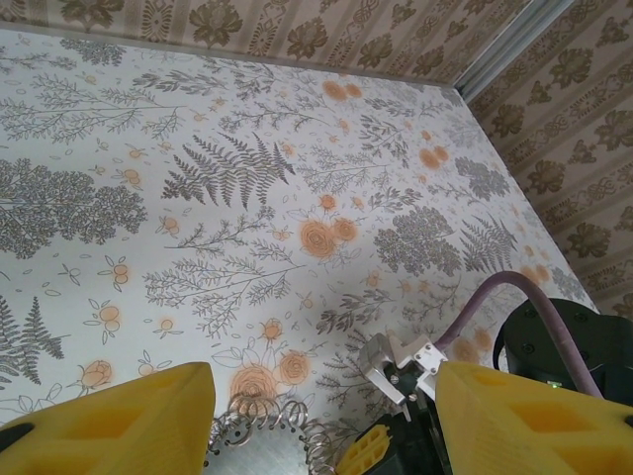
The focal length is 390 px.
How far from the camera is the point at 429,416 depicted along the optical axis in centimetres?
29.2

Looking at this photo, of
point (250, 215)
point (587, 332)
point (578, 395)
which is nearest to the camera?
point (578, 395)

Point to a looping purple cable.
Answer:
(467,314)

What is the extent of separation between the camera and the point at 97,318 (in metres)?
0.289

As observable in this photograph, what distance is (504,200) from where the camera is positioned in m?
0.663

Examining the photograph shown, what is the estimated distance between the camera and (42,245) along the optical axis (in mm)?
294

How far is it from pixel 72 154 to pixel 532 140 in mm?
774

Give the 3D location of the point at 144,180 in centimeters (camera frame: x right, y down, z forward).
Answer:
(-16.5, -5.4, 36.1)

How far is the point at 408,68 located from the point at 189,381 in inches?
30.03

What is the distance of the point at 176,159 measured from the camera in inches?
15.31

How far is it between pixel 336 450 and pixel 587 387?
0.690 ft

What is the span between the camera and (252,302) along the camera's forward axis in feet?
1.162

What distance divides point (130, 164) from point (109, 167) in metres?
0.018

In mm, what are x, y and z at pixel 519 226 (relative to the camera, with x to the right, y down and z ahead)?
(337, -20, 647)

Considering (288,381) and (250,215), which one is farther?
(250,215)

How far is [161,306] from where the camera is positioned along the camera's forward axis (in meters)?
0.315

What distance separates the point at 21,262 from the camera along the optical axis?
28.2 cm
